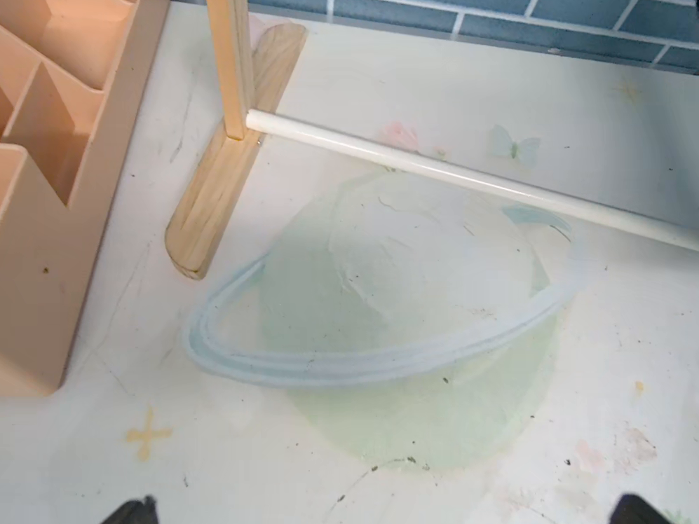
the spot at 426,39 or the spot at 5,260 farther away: The spot at 426,39.
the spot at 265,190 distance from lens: 33 centimeters.
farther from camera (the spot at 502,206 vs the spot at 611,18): The spot at 611,18.
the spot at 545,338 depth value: 31 centimeters.
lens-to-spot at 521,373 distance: 29 centimeters.
